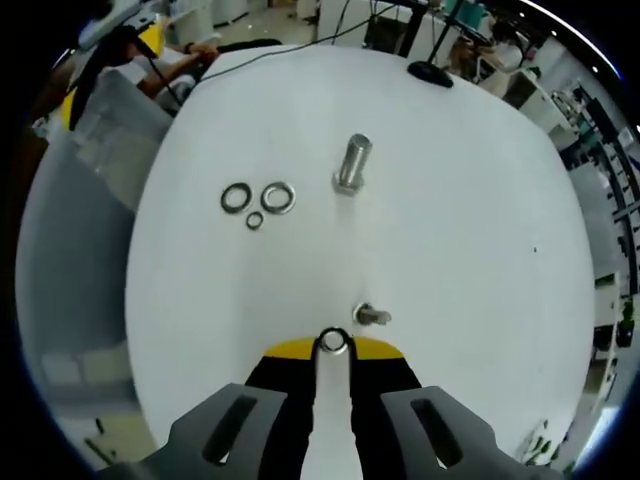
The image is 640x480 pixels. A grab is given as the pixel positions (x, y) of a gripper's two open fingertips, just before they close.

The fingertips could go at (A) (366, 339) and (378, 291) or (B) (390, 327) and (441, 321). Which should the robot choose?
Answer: A

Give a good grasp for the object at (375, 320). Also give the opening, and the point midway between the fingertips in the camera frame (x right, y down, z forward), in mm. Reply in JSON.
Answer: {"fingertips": [[348, 318], [393, 311]], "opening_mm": 37, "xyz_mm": [35, 55, 156]}

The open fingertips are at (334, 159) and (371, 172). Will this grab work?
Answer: Yes

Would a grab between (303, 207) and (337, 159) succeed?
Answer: No

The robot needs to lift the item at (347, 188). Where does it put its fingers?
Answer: [[337, 172], [370, 161]]

